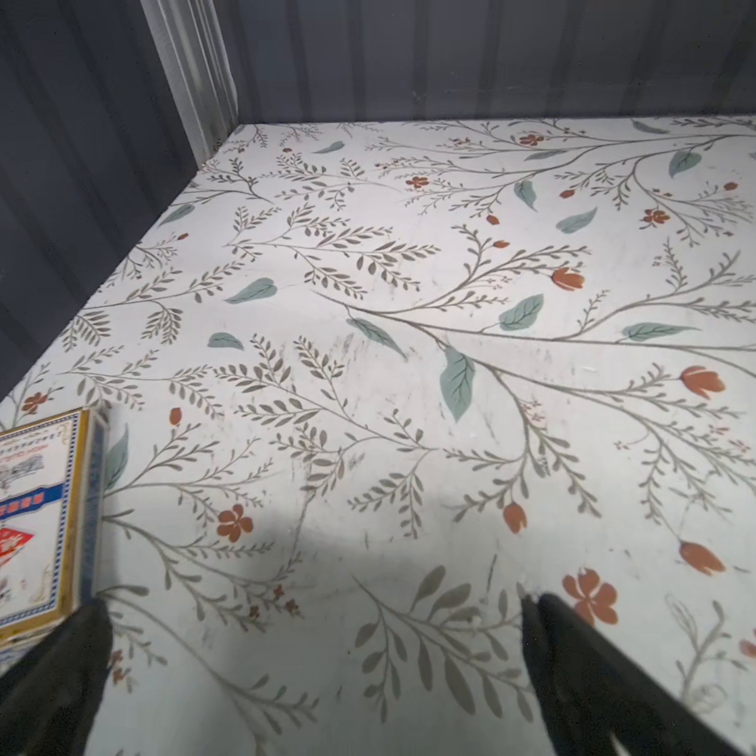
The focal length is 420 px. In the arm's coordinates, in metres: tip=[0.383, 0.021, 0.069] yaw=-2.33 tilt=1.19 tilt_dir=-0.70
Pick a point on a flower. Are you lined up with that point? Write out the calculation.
Flower: pixel (602, 612)
Spot straight below the gripper: (342, 670)
Offset right in the image ≈ 0.084 m
Offset up in the image ≈ 0.012 m
Image right, in the arm's axes = (cos(yaw), sin(yaw)) = (cos(-2.33), sin(-2.33)) = (-0.688, -0.725)
Image up, in the arm's axes = (-sin(yaw), cos(yaw)) = (0.725, -0.688)
Move = offset right · image right + offset up · image up = 0.084 · (-0.688, -0.725) + 0.012 · (0.725, -0.688) = (-0.049, -0.069) m
Target = tip + move = (0.383, 0.021) + (-0.049, -0.069) = (0.334, -0.048) m
Distance to move = √((-0.049)² + (-0.069)²) = 0.085 m
Lined up (within 0.02 m)? 0.085 ≥ 0.02, so no
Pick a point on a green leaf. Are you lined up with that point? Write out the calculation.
Green leaf: pixel (518, 319)
Spot straight below the gripper: (342, 670)
Offset right in the image ≈ 0.096 m
Offset up in the image ≈ 0.135 m
Image right, in the arm's axes = (cos(yaw), sin(yaw)) = (cos(-2.33), sin(-2.33)) = (-0.688, -0.725)
Image up, in the arm's axes = (-sin(yaw), cos(yaw)) = (0.725, -0.688)
Move = offset right · image right + offset up · image up = 0.096 · (-0.688, -0.725) + 0.135 · (0.725, -0.688) = (0.032, -0.162) m
Target = tip + move = (0.383, 0.021) + (0.032, -0.162) = (0.415, -0.141) m
Distance to move = √(0.032² + (-0.162)²) = 0.165 m
Lined up (within 0.02 m)? 0.165 ≥ 0.02, so no
